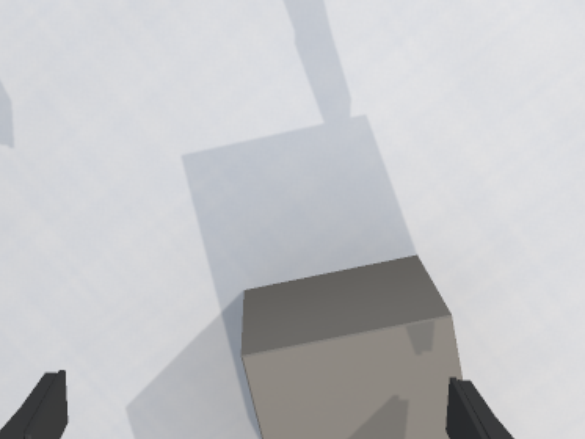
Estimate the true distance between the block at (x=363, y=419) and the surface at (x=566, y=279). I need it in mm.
roughly 70mm
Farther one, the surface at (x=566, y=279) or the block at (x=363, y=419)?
the surface at (x=566, y=279)
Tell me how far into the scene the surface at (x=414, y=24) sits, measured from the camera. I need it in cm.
roughly 18.4cm
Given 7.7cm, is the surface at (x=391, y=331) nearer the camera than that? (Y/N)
N
